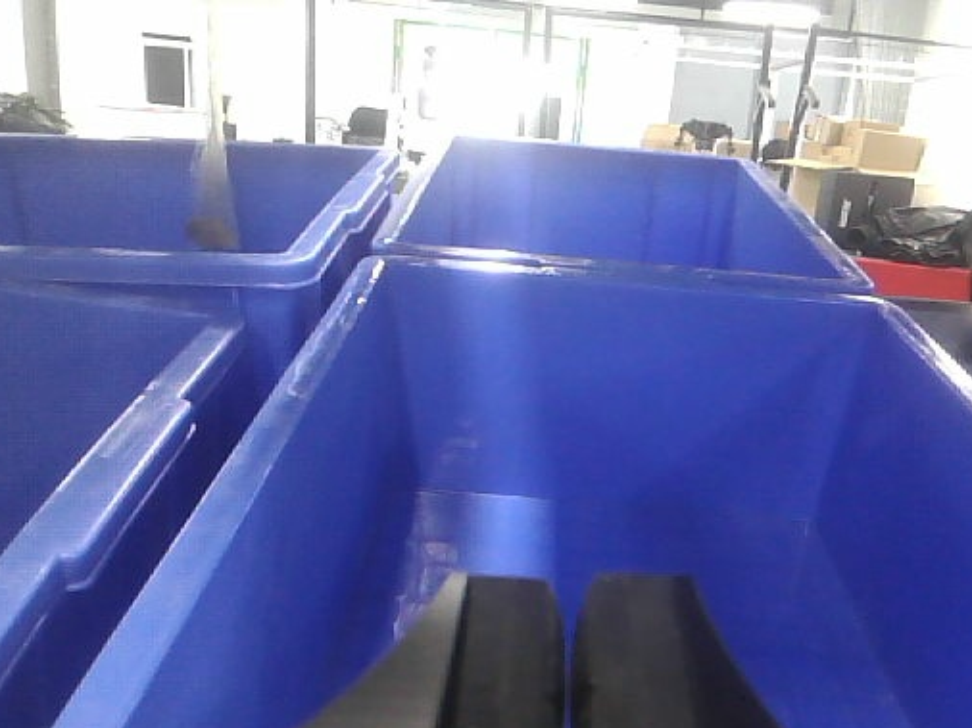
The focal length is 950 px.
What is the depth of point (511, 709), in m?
0.091
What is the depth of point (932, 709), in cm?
48.2
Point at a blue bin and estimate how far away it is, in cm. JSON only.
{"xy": [533, 202], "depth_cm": 106.3}
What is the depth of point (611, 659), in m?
0.095
